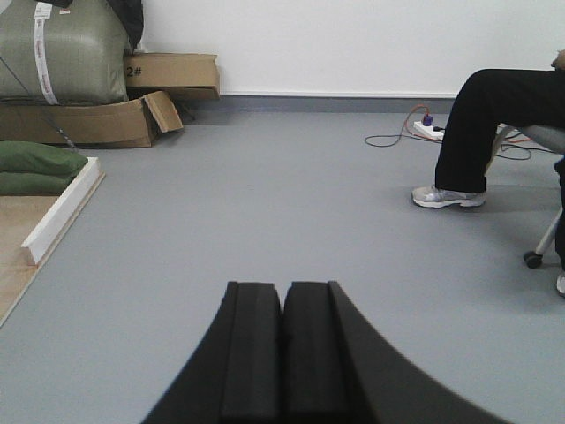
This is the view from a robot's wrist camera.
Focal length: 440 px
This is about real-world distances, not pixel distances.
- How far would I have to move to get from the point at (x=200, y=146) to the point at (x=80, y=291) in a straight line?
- 1.14m
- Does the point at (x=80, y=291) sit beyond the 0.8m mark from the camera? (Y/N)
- Y
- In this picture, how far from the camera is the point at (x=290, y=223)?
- 1.74m
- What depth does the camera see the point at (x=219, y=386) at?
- 0.08m
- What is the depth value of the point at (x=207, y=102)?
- 2.79m
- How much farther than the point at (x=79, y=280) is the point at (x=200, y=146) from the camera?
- 0.92m
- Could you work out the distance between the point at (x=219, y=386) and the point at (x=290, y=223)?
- 1.66m
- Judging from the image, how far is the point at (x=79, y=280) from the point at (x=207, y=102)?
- 1.62m
